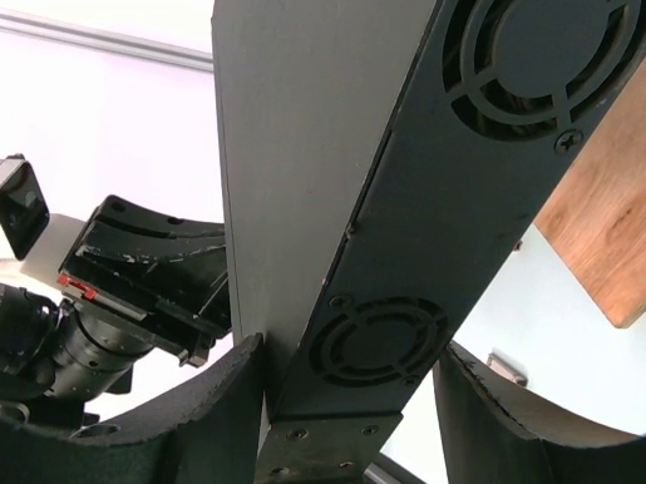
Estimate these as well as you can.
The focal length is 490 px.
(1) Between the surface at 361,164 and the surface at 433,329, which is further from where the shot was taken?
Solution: the surface at 433,329
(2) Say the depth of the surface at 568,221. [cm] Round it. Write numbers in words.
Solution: forty-two centimetres
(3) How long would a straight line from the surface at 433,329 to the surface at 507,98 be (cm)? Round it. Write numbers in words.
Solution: six centimetres
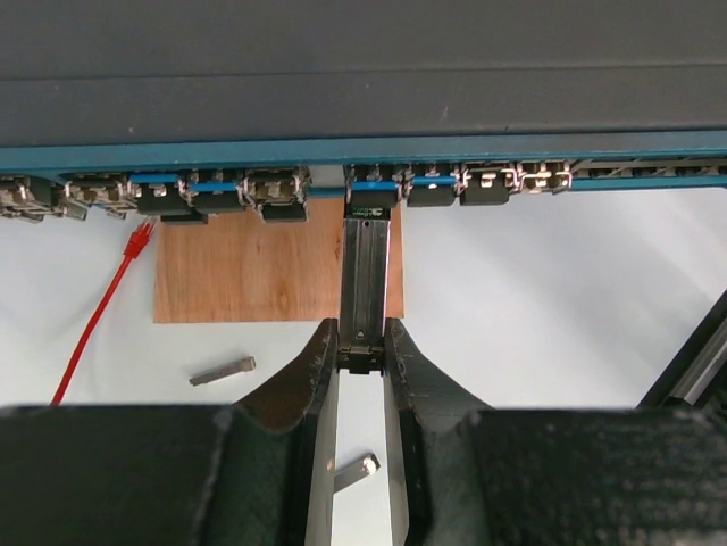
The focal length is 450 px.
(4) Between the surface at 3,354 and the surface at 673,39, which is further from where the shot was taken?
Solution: the surface at 3,354
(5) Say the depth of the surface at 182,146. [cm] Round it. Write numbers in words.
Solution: ten centimetres
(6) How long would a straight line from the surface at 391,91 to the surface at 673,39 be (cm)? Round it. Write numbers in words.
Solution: seven centimetres
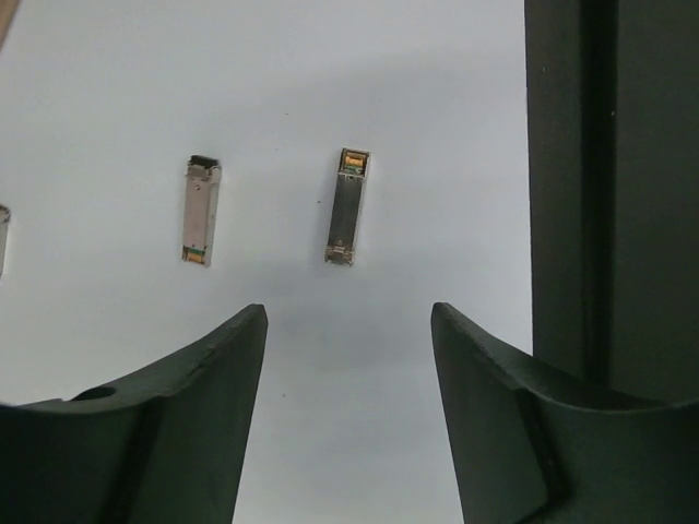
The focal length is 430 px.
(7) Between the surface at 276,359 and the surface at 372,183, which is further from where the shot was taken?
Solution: the surface at 276,359
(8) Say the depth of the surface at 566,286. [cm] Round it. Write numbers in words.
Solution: twenty-one centimetres
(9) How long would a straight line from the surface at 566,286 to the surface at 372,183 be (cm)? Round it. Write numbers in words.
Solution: eleven centimetres
